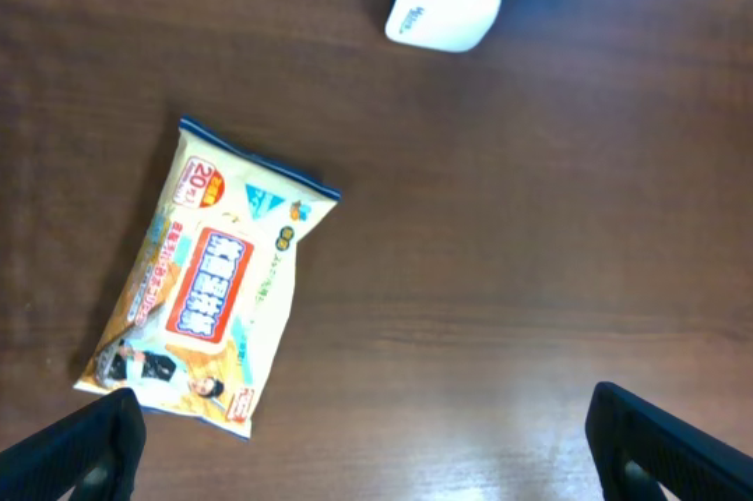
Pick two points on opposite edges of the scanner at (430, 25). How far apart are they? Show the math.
Actual size ≈ 9.4 cm
Edge pixels: (386, 25), (492, 25)
Apparent size = 492 - 386 = 106 px
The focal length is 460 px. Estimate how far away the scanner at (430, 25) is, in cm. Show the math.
Depth = focal length * actual size / apparent size = 460 * 9.4 / 106 = 40.8 cm
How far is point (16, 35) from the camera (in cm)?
34.7
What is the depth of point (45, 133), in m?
0.35
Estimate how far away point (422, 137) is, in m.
0.43
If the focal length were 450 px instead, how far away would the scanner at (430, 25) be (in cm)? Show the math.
Depth = focal length * actual size / apparent size = 450 * 9.4 / 106 = 39.9 cm
